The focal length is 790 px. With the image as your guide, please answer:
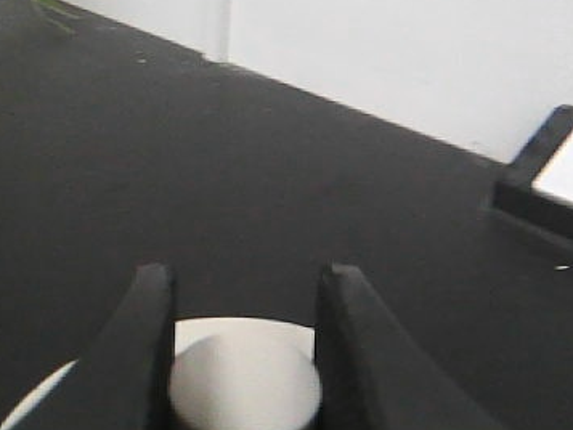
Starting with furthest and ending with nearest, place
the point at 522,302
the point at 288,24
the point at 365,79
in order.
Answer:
the point at 288,24, the point at 365,79, the point at 522,302

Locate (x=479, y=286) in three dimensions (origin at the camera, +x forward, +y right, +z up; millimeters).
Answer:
(517, 122, -45)

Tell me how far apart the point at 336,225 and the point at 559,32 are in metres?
0.25

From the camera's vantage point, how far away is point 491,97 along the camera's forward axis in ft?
2.29

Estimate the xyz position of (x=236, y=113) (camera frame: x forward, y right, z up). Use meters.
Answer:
(0.775, -0.050, 0.101)

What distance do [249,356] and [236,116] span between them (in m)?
0.67

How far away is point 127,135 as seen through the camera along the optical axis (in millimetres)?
707

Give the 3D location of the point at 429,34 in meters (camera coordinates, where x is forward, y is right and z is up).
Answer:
(0.723, 0.132, 0.167)

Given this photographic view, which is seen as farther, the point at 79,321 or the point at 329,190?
the point at 329,190

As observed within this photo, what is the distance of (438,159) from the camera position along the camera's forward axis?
699 mm

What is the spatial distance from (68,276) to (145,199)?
0.12m

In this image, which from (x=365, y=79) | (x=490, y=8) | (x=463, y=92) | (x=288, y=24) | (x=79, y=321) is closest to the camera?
(x=79, y=321)

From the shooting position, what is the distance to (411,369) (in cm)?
9.4

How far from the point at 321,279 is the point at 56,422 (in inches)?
1.91

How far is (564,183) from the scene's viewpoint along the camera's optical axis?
583mm

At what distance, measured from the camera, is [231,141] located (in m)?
0.71

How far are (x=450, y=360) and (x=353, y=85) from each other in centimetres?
42.0

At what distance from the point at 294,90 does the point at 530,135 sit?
27.0 cm

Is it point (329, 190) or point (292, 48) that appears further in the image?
point (292, 48)

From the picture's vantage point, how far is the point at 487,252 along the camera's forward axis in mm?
558

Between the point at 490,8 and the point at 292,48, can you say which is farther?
the point at 292,48

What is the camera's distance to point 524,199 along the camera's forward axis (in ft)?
1.96

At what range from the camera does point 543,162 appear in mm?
605
